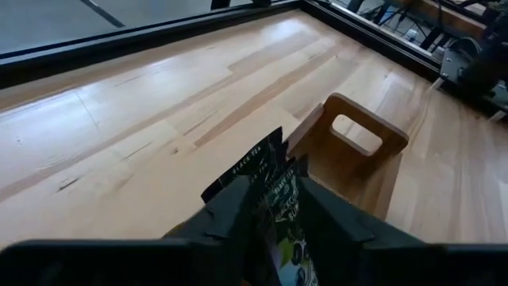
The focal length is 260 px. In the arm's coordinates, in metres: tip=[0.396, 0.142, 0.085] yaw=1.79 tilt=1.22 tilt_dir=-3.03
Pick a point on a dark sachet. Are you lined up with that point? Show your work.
Dark sachet: at (266, 179)
Spot straight below the gripper: (271, 204)
Gap right in the image ≈ -0.003 m
Gap up in the image ≈ 0.011 m
Image right, in the arm's axes = (cos(yaw), sin(yaw)) = (cos(1.79), sin(1.79)) = (-0.217, 0.976)
Image up, in the arm's axes = (-sin(yaw), cos(yaw)) = (-0.976, -0.217)
Move = gap right × image right + gap up × image up = -0.003 × (-0.217, 0.976) + 0.011 × (-0.976, -0.217) = (-0.010, -0.005) m
Target = tip + move = (0.396, 0.142) + (-0.010, -0.005) = (0.386, 0.137) m
Length of the move = √((-0.010)² + (-0.005)²) = 0.011 m
Lined up (within 0.02 m)? 0.011 < 0.02, so yes
